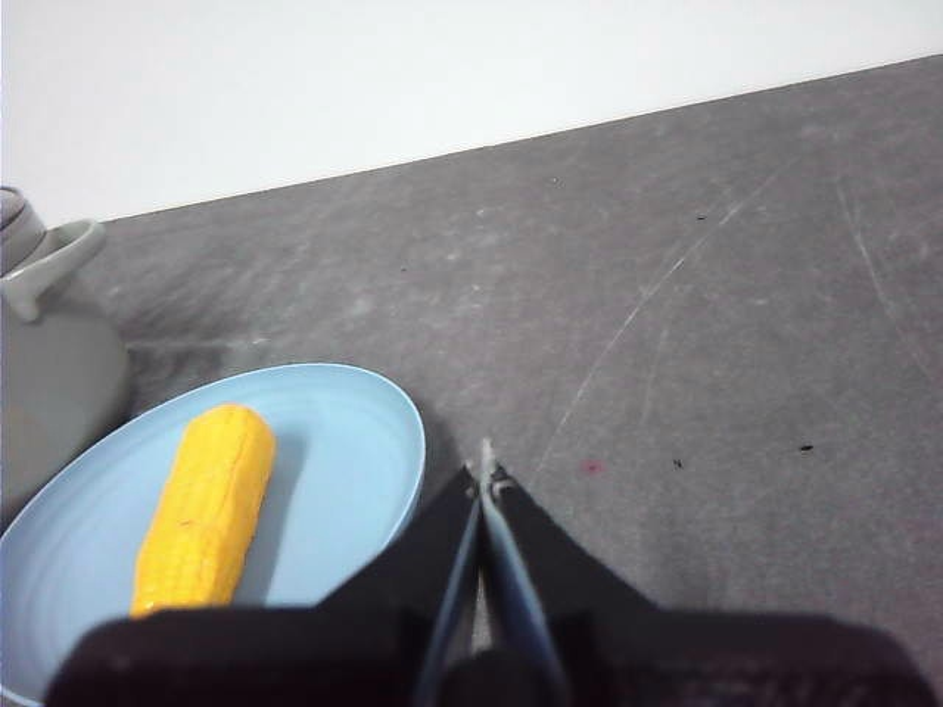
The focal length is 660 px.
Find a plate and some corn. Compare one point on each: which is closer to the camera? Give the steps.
Plate: pixel (348, 488), depth ≈ 31.4 cm
Corn: pixel (205, 508), depth ≈ 27.1 cm
Comparison: 27.1 < 31.4
Closer: corn
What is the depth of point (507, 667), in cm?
8.4
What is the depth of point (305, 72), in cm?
71.8
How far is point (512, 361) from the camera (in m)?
0.380
